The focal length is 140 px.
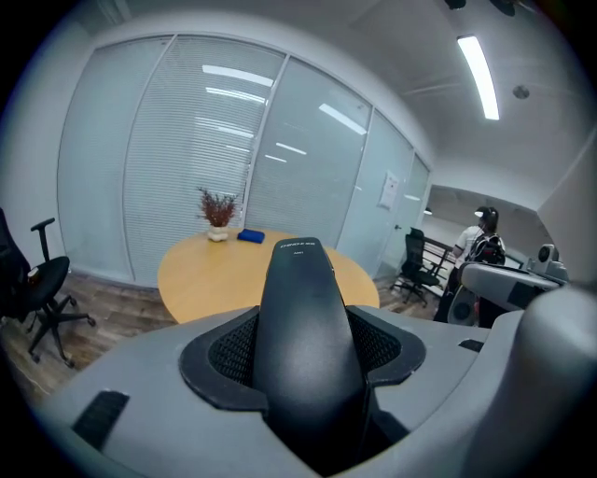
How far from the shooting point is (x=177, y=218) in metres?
0.890

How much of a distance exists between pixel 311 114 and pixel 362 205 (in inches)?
43.74

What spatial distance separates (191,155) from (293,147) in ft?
2.598

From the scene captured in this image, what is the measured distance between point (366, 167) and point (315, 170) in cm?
65.4

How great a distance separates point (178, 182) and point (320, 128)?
1248mm

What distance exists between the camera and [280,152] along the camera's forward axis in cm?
103.3

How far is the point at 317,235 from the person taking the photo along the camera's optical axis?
1.470m

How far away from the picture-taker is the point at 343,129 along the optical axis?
114.7 cm

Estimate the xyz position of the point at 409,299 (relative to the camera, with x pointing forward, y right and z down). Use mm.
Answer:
(1823, 1740, 975)

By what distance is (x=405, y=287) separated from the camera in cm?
197.2

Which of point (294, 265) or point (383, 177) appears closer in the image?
point (294, 265)

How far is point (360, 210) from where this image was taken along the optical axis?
5.198 feet

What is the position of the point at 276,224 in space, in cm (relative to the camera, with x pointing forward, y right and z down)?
(124.8, -21.2, -12.4)

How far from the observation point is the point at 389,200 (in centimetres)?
174.3

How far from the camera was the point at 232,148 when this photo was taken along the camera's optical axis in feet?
2.911

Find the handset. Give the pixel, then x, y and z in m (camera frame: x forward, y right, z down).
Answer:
(303, 327), at (0.074, 0.002, 0.051)

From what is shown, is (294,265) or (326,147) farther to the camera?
(326,147)

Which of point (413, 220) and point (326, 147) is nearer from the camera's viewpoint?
point (326, 147)
